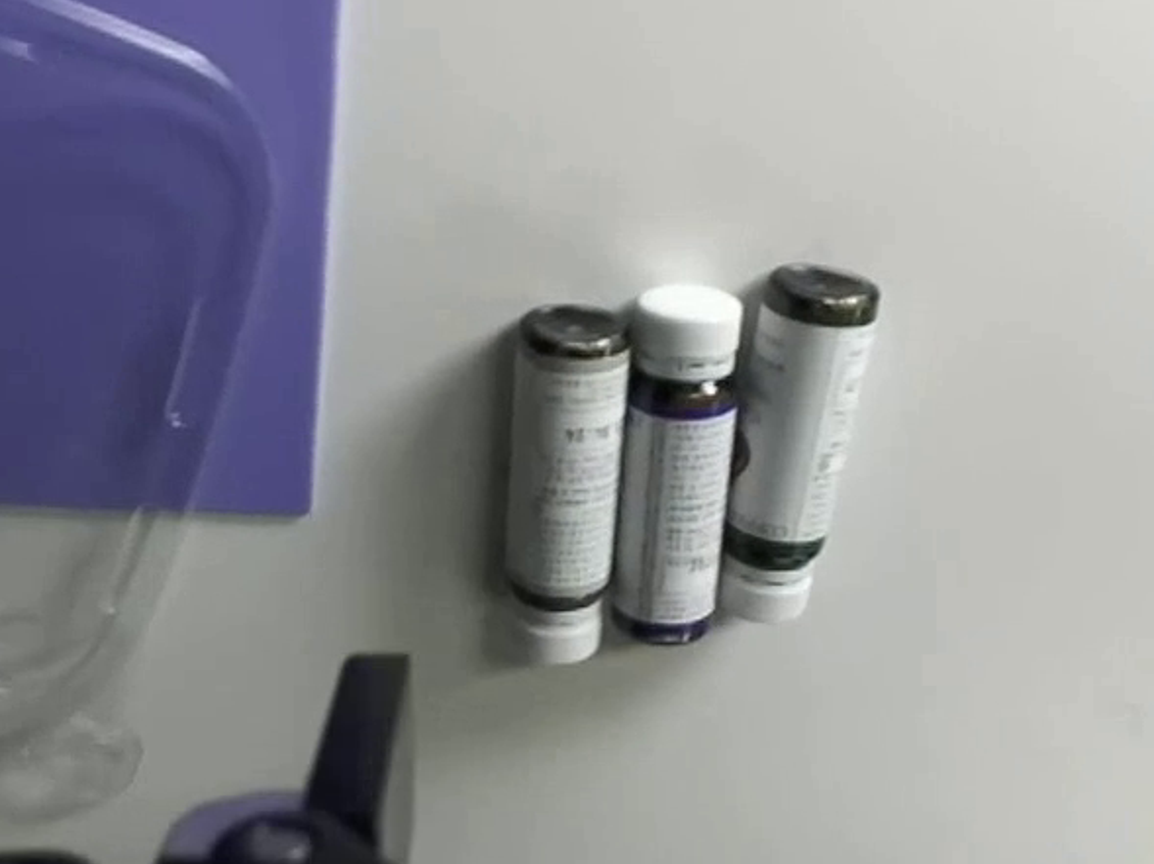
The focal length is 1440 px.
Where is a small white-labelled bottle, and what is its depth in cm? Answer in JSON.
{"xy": [569, 365], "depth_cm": 29.0}
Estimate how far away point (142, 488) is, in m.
0.315
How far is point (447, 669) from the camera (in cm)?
34.9
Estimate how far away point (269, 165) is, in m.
0.284
